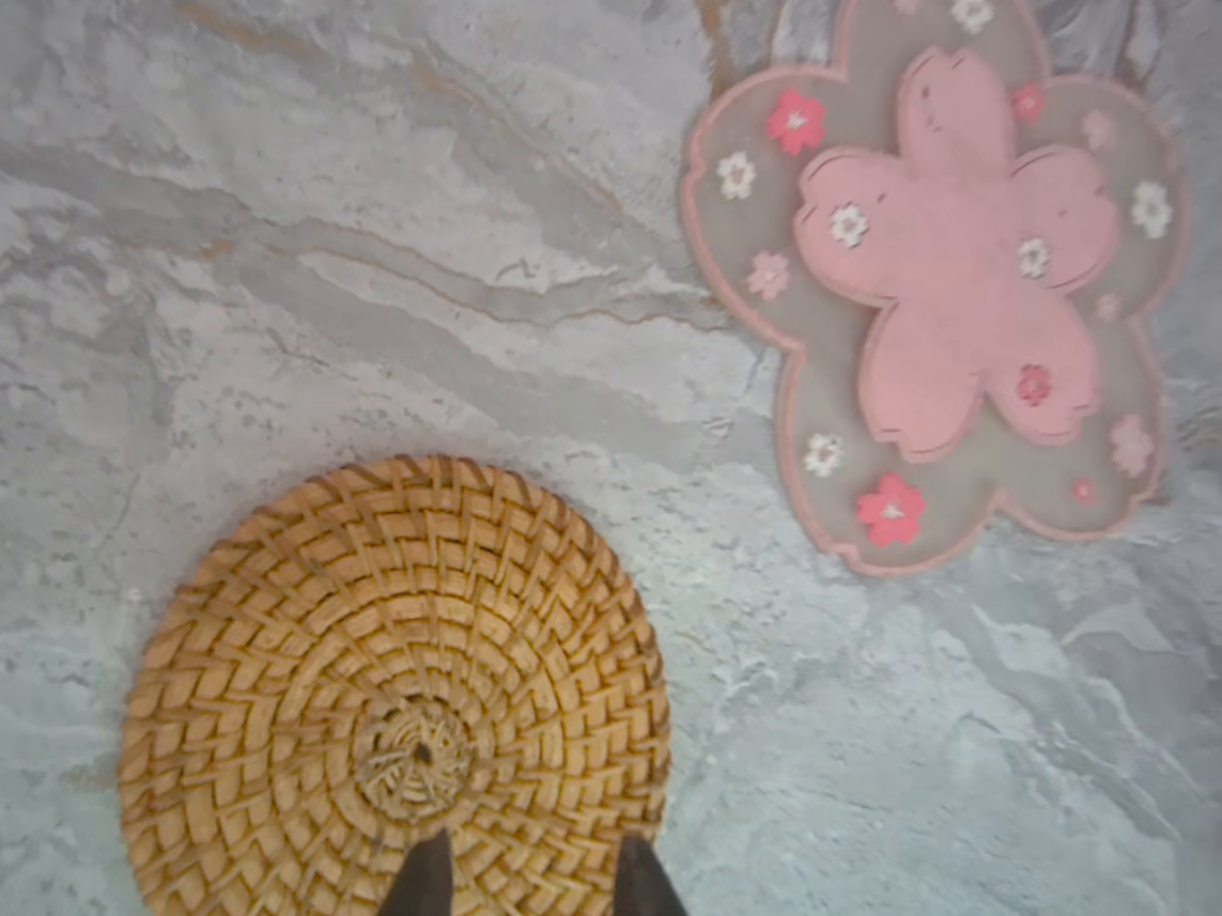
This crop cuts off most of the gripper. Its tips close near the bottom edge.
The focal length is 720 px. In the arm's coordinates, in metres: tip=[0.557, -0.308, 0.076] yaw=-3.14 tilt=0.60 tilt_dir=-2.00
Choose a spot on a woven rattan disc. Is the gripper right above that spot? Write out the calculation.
Woven rattan disc: at (393, 735)
Where the gripper would land: (463, 749)
Offset right in the picture: about -0.014 m
Offset up in the picture: about 0.003 m
Picture right, in the arm's axes = (cos(yaw), sin(yaw)) = (cos(-3.14), sin(-3.14)) = (-1.000, -0.002)
Picture up, in the arm's axes = (-sin(yaw), cos(yaw)) = (0.002, -1.000)
Move = offset right * picture right + offset up * picture up = -0.014 * (-1.000, -0.002) + 0.003 * (0.002, -1.000) = (0.014, -0.003) m
New position = tip + move = (0.557, -0.308) + (0.014, -0.003) = (0.571, -0.311) m
Length of the move = sqrt(0.014^2 + (-0.003)^2) = 0.014 m
Lined up (within 0.02 m)? 0.014 < 0.02, so yes
